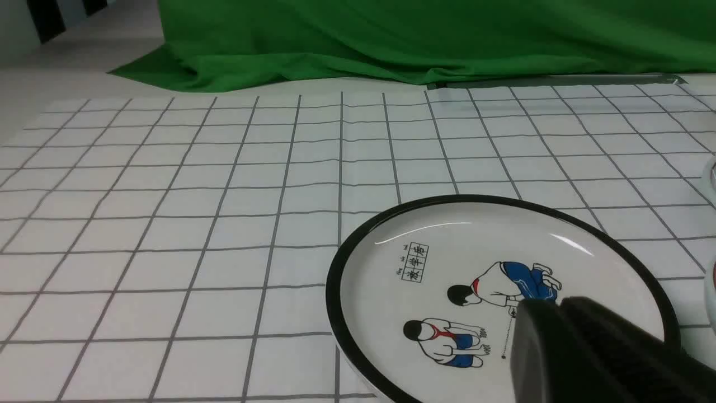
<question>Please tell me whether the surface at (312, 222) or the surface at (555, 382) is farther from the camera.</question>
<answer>surface at (312, 222)</answer>
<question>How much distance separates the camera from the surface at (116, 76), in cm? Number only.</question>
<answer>62.3</answer>
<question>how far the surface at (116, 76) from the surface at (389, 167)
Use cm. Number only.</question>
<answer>39.4</answer>
